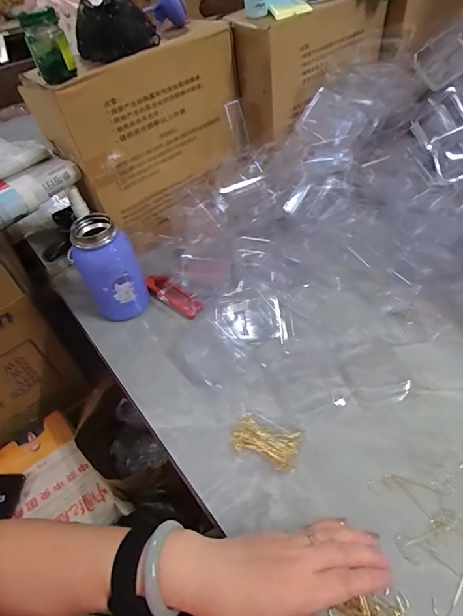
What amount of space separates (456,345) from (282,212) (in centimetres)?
31.1

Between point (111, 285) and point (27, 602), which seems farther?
point (111, 285)

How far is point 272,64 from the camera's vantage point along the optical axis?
0.561 meters

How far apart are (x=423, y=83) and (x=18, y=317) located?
75.8 centimetres

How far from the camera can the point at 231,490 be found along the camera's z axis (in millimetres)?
382

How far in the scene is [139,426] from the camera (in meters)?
0.796

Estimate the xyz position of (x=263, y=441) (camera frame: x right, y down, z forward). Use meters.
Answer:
(0.034, 0.142, 0.405)

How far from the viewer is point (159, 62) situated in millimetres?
517

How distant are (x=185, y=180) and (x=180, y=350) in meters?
0.304

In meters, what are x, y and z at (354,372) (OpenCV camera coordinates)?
(0.147, 0.078, 0.456)

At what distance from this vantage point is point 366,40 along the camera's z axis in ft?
2.157

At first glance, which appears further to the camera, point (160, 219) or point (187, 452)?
point (160, 219)

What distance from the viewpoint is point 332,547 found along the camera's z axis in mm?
308

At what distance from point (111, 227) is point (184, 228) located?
0.203 metres

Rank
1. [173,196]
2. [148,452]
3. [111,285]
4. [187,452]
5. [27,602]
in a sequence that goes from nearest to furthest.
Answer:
1. [27,602]
2. [187,452]
3. [111,285]
4. [173,196]
5. [148,452]

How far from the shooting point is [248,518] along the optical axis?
36.5 centimetres

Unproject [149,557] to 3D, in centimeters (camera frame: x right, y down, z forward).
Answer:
(-6.5, 19.9, 30.5)

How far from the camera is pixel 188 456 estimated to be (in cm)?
41.7

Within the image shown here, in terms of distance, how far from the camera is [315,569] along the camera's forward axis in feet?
0.958

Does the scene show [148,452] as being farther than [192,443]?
Yes

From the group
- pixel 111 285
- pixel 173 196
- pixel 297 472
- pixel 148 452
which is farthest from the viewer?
pixel 148 452

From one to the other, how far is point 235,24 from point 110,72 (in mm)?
207

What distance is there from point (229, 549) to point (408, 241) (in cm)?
45.5
